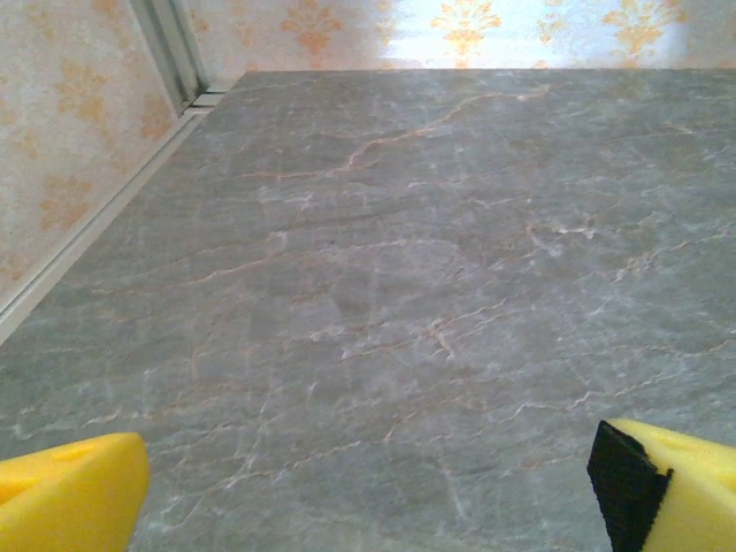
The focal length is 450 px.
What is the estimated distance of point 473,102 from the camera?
1.194 feet

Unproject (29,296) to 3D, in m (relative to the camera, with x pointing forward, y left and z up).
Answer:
(0.264, 0.197, -0.011)

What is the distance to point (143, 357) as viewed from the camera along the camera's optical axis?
22.0 cm

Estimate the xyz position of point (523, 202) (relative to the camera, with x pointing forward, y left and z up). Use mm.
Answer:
(272, -97, 45)

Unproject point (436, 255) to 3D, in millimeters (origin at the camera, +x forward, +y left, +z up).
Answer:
(248, -40, 12)

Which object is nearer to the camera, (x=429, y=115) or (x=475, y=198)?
(x=475, y=198)

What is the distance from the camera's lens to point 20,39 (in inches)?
12.71

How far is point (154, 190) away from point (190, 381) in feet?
0.57

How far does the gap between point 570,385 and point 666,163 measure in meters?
0.18

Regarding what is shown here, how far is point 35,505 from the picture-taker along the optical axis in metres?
0.07

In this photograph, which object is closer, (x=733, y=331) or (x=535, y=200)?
(x=733, y=331)

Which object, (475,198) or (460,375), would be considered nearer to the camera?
(460,375)

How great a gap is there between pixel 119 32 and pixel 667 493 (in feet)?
1.64

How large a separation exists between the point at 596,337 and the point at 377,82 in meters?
0.30

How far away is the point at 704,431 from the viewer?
169mm

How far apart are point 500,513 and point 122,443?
128 mm

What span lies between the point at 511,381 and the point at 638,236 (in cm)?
12.0

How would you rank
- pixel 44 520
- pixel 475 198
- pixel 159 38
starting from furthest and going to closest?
pixel 159 38, pixel 475 198, pixel 44 520

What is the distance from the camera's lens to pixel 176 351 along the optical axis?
220mm

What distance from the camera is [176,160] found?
0.35 meters

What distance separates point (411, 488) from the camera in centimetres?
16.6

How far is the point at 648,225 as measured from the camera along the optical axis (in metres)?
0.25

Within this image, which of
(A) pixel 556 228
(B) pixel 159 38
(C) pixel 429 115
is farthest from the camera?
(B) pixel 159 38
